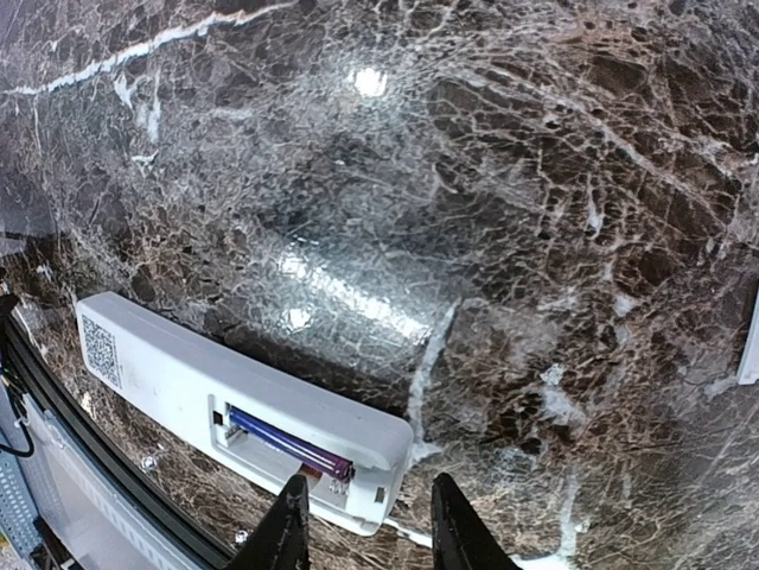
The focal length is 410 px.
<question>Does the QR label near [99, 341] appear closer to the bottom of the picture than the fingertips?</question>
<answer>No.</answer>
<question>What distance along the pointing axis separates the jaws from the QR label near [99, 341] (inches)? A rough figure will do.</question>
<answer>Roughly 2 inches ahead of the tips.</answer>
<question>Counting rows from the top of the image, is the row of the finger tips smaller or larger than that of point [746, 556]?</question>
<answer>The row number is smaller for the finger tips.</answer>
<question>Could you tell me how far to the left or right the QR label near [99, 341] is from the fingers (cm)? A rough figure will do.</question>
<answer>My estimate is 11 centimetres to the left.</answer>
